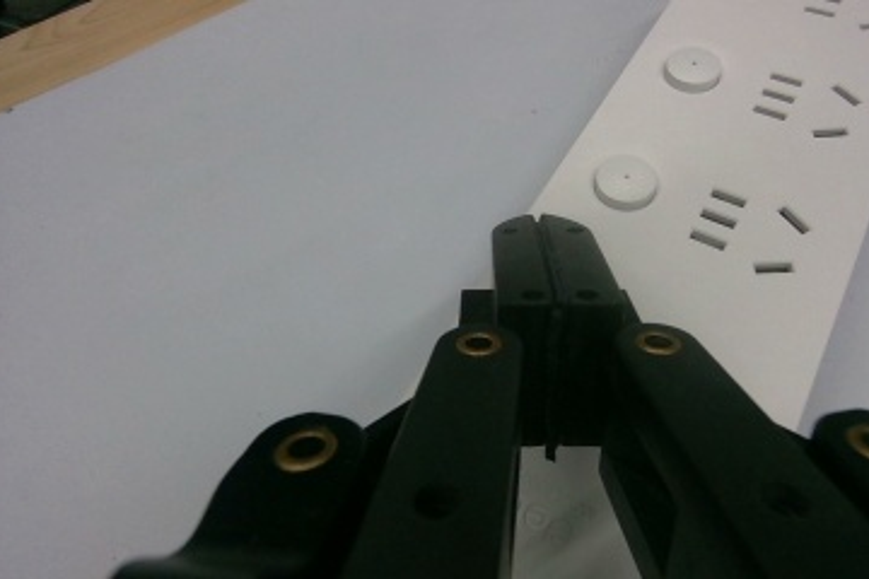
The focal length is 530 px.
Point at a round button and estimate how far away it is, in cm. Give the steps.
Position in the image: (691, 66)
Opposite edges: (665, 71), (720, 71)
Size in the image = 720 - 665 = 55 px
Actual size ≈ 1.4 cm
Distance from the camera = focal length * actual size / size in the image = 530 * 1.4 / 55 = 13.5 cm
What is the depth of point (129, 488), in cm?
13.2
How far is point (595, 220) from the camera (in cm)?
11.9
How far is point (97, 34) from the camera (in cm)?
25.7
